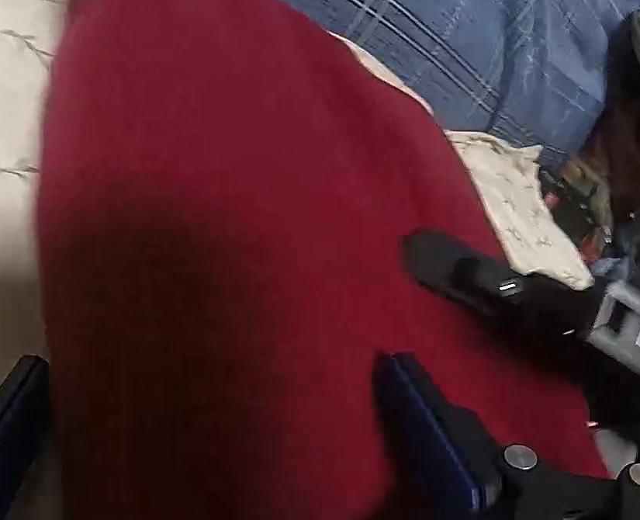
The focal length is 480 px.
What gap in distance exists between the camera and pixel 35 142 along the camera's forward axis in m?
0.14

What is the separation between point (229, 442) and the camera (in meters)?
0.09

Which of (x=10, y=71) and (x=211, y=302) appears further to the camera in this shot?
(x=10, y=71)

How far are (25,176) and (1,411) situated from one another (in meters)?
0.09

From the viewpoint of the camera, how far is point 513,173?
21.82 inches

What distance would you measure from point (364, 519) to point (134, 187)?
0.316 ft

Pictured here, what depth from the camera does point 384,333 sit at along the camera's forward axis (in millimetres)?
132

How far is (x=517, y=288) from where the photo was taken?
0.15 m

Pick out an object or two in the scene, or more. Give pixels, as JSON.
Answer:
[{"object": "dark red garment", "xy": [234, 245]}]

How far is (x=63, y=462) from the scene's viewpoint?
0.09 metres

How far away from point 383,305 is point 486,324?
45mm

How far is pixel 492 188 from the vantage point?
0.46 metres

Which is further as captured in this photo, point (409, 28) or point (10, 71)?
point (409, 28)

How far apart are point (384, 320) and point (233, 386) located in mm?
53

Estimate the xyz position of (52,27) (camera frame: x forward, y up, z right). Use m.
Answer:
(0.182, 0.110, -0.121)

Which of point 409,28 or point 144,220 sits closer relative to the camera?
point 144,220

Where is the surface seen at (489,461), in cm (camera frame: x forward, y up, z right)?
(8.2, -3.7, 3.3)

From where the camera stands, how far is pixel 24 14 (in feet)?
0.57
